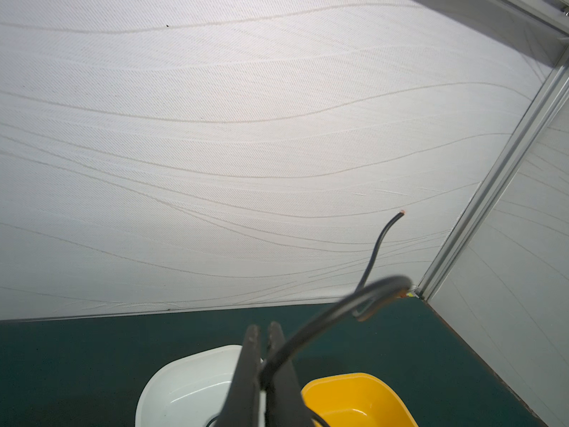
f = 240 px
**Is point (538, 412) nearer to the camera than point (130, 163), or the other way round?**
point (130, 163)

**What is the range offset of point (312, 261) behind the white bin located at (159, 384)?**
24.1 centimetres

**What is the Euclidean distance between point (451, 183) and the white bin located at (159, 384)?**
63.8 centimetres

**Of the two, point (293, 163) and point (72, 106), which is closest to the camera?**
point (72, 106)

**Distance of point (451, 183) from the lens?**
56.1 centimetres

